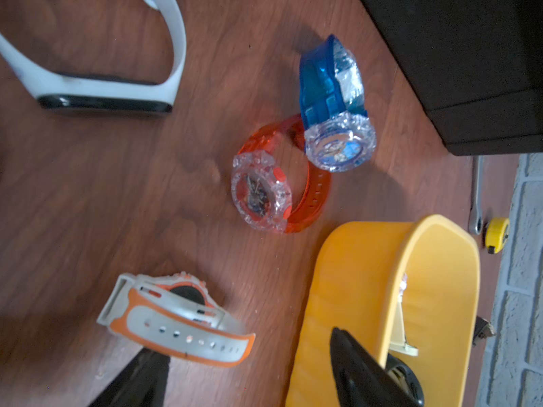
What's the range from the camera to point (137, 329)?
79 millimetres
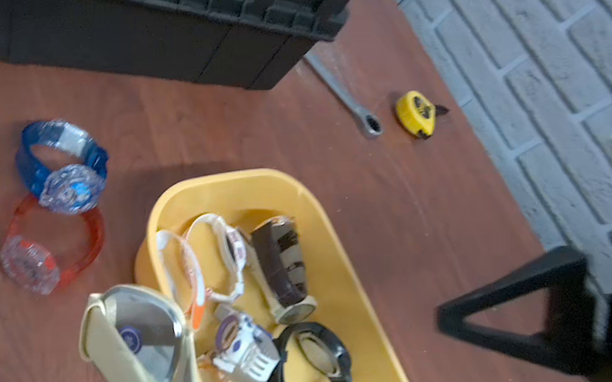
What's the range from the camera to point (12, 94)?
286 millimetres
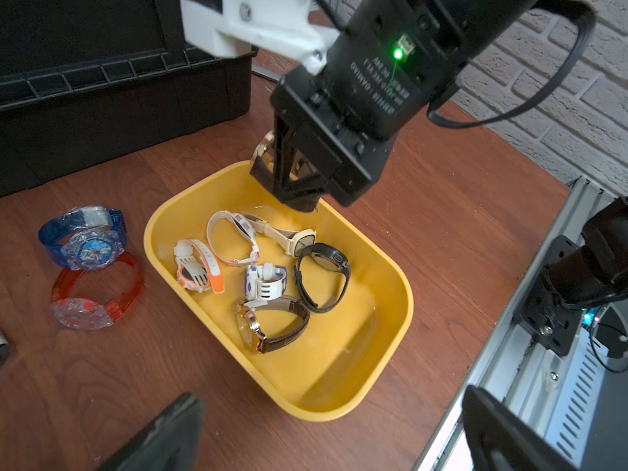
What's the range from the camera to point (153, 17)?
282 millimetres
